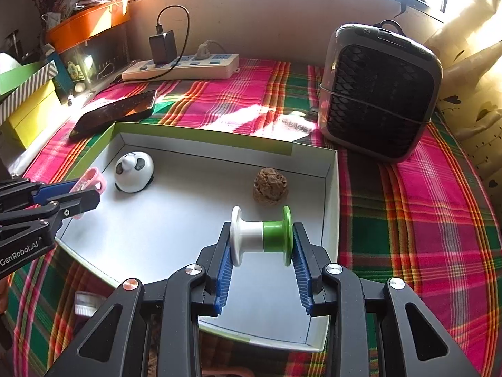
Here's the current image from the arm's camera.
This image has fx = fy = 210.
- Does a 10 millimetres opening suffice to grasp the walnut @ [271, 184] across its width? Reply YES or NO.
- NO
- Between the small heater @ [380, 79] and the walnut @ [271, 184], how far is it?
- 131 millimetres
